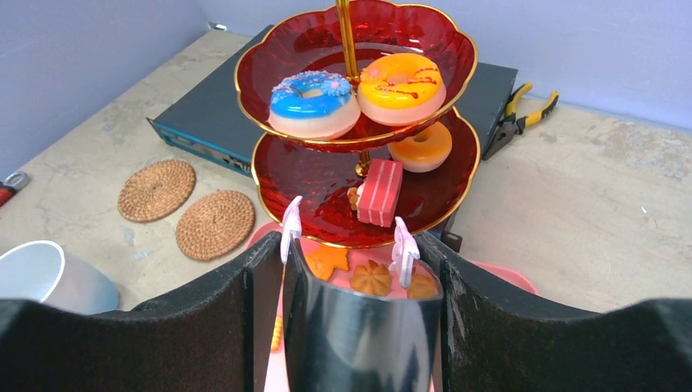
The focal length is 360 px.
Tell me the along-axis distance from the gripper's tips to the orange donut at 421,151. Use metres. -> 0.178 metres
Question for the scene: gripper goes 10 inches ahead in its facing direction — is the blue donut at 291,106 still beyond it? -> no
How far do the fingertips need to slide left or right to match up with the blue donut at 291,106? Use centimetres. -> 4.2 centimetres left
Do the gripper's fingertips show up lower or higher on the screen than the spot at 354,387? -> higher
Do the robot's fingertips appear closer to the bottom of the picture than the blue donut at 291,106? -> yes
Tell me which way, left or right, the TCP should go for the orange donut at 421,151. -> right
